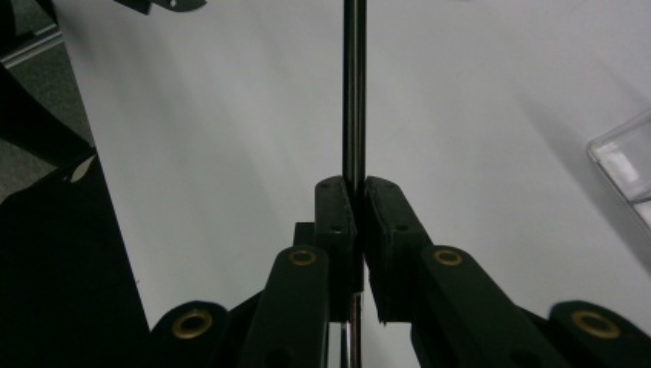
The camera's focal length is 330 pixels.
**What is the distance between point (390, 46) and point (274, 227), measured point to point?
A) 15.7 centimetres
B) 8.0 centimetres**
A)

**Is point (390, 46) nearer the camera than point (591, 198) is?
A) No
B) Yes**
A)

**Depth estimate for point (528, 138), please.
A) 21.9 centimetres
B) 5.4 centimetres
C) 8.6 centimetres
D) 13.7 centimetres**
A)

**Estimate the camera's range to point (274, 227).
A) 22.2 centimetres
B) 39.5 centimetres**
A)

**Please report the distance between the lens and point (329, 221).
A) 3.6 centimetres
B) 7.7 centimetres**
B)

